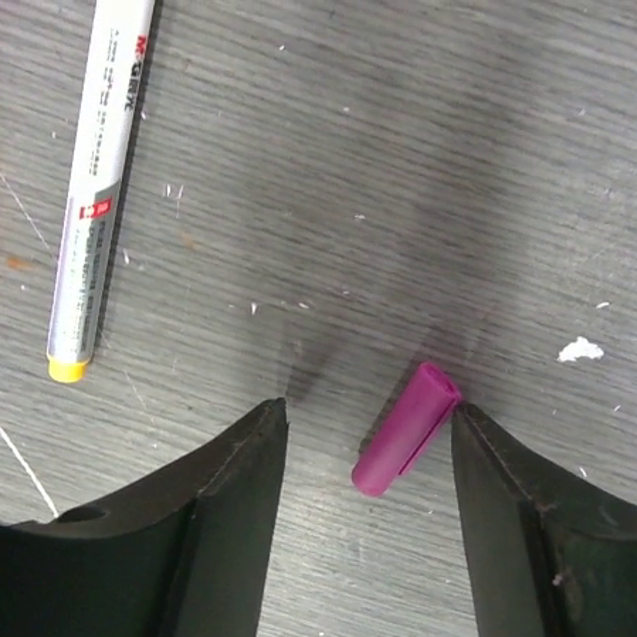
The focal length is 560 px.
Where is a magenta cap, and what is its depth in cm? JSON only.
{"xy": [431, 396], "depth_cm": 14.1}
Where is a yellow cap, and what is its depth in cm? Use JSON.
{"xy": [65, 372], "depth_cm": 14.8}
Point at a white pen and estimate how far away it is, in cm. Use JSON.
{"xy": [119, 34], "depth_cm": 11.0}
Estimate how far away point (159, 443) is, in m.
0.17
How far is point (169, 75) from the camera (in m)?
0.12
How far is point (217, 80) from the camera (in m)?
0.12
